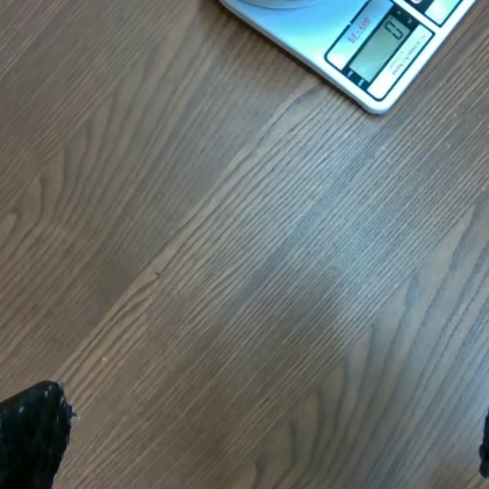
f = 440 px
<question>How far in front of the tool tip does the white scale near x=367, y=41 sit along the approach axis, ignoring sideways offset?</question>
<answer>Close to 293 millimeters.</answer>
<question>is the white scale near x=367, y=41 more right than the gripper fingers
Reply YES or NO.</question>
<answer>YES</answer>
